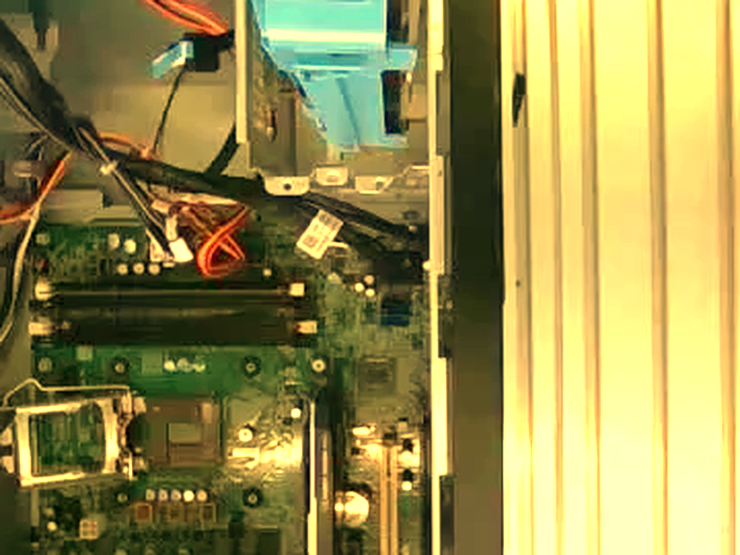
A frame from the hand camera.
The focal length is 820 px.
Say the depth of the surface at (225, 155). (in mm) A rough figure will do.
439 millimetres
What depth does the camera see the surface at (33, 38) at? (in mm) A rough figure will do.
420 millimetres
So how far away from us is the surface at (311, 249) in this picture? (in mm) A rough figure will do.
386 millimetres
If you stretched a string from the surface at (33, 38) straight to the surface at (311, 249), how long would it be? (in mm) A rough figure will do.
186 millimetres
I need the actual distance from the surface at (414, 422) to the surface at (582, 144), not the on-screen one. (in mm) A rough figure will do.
189 millimetres
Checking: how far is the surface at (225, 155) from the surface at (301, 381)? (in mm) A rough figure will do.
133 millimetres
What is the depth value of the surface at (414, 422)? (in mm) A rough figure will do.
465 millimetres
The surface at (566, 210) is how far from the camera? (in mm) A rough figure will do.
474 millimetres
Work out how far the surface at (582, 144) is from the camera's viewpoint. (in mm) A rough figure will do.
474 millimetres
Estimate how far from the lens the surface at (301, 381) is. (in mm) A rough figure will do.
468 millimetres
